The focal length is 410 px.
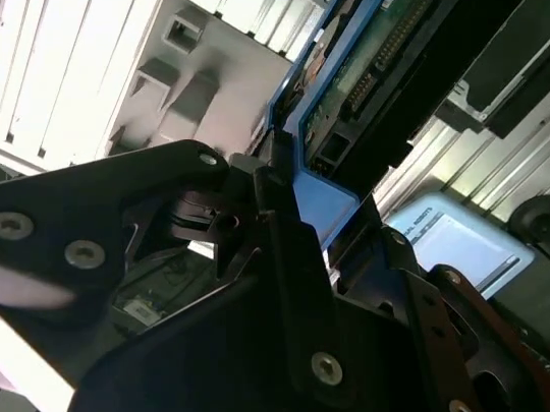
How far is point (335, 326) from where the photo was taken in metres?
0.08

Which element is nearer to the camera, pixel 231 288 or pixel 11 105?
pixel 231 288

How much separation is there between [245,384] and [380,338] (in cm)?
3.4

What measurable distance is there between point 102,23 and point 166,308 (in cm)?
160.0

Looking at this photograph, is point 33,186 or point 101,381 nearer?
point 101,381

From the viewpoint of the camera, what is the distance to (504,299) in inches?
69.22

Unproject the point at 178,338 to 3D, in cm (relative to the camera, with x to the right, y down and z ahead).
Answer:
(-1.6, 2.2, 6.8)

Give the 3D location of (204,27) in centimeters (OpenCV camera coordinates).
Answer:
(-7.4, -18.7, 41.9)

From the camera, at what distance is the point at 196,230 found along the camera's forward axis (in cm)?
11.0

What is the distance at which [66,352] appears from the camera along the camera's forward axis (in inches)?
2.59

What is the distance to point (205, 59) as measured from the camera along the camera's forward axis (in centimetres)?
44.8

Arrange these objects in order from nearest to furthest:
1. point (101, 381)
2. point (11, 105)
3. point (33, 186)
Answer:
point (101, 381), point (33, 186), point (11, 105)

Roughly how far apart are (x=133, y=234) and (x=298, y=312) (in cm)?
4.5

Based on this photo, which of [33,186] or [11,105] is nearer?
[33,186]

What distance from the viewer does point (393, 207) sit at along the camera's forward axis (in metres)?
0.56

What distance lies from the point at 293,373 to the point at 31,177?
6.2cm

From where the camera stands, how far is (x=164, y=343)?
0.07 m

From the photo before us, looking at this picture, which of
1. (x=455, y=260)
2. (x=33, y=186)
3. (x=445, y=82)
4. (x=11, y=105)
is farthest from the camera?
(x=455, y=260)

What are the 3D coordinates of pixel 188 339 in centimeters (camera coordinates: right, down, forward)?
(-1.4, 2.2, 6.9)

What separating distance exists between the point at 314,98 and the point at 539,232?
0.53m

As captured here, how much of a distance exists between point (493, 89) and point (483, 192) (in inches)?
11.14

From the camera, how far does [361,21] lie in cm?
13.7

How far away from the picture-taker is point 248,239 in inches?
3.96
